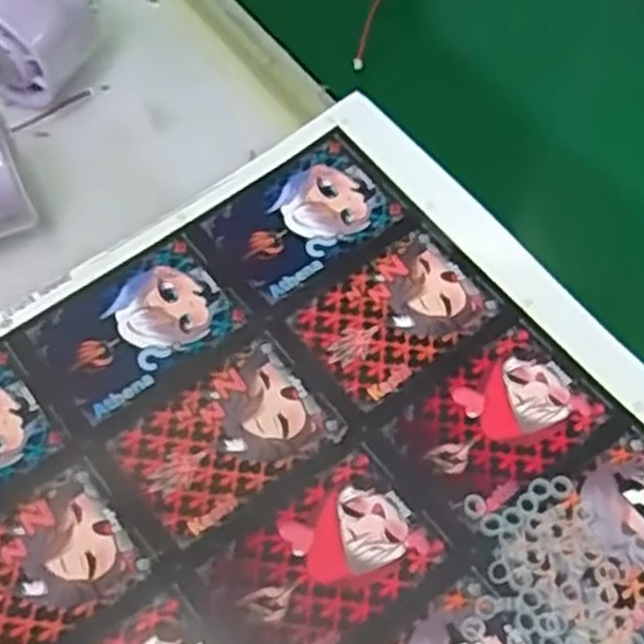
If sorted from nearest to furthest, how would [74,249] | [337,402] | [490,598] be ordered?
[490,598]
[337,402]
[74,249]

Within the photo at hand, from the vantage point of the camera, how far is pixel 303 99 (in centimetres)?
44.2

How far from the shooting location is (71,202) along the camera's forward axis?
0.417 metres

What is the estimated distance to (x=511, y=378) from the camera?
0.358 metres

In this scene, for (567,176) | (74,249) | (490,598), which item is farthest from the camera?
(567,176)

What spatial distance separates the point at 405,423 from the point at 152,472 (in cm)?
10.6

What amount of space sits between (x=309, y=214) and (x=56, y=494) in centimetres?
16.8

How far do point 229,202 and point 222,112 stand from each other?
0.062 metres

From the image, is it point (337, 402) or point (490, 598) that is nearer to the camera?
point (490, 598)

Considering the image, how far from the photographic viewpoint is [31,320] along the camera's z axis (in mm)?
377

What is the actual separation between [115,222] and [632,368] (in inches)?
9.72

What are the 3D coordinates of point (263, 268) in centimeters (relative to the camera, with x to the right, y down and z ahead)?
(-2.7, -2.4, 38.6)

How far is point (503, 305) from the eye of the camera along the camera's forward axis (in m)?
0.374

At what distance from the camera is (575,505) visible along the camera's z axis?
32.6 cm

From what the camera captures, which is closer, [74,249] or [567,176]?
[74,249]

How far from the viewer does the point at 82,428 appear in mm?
354

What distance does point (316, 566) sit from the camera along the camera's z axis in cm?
32.1

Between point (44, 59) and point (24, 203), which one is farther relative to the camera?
point (44, 59)

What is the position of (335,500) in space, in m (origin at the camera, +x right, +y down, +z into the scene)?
(0.006, 0.072, 0.335)

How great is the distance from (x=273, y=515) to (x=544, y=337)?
14.1cm

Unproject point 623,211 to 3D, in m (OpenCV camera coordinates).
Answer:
(0.240, -0.088, 0.653)

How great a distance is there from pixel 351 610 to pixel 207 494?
0.074m

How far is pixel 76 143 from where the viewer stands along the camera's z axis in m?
0.440
